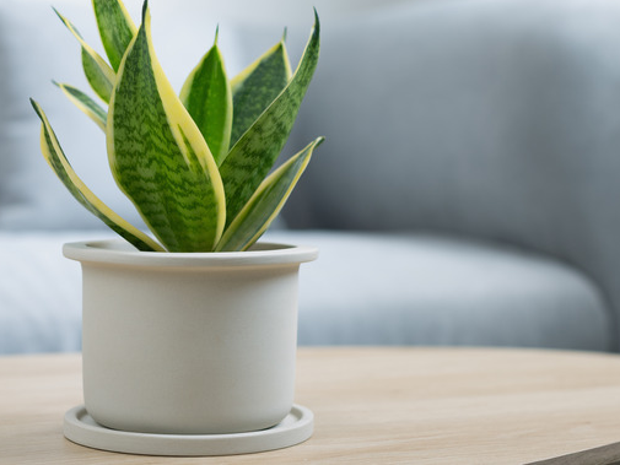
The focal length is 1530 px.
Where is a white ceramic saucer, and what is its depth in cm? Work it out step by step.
Location: (189, 443)
Edges: (66, 436), (310, 436)
Span in the image = 310 - 66 = 244 px
Actual span ≈ 13.3 cm
Depth = focal length * actual span / span in the image = 1530 * 13.3 / 244 = 83.4 cm
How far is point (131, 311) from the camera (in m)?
0.84
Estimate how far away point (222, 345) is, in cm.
83.9
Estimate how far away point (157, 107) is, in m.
0.81
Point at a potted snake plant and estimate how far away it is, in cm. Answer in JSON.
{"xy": [194, 232], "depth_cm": 85.0}
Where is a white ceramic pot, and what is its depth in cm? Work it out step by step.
Location: (188, 336)
Edges: (82, 334), (296, 339)
Span in the image = sqrt((296 - 82)^2 + (339 - 334)^2) = 214 px
Actual span ≈ 11.7 cm
Depth = focal length * actual span / span in the image = 1530 * 11.7 / 214 = 83.6 cm
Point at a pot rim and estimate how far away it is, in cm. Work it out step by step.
Location: (187, 259)
Edges: (62, 252), (317, 257)
Span in the image = sqrt((317 - 62)^2 + (257 - 252)^2) = 255 px
Actual span ≈ 14.0 cm
Depth = focal length * actual span / span in the image = 1530 * 14.0 / 255 = 84.0 cm
